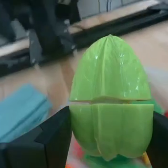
front-most of the spot at pixel x=77, y=33, the pale-green lettuce at x=110, y=95 - The pale-green lettuce at x=110, y=95
the spot at pixel x=102, y=140 depth from viewpoint - 0.08m
depth reading for the spot at pixel x=138, y=91 - 0.09m
the spot at pixel x=57, y=122 camera depth - 0.08m
the spot at pixel x=156, y=10 depth estimate - 0.47m
the spot at pixel x=115, y=26 depth from viewpoint - 0.46m
direct distance the spot at pixel x=138, y=91–the spot at pixel x=115, y=26 - 0.42m
the spot at pixel x=77, y=33 → the pale-green lettuce at x=110, y=95 length - 0.41m
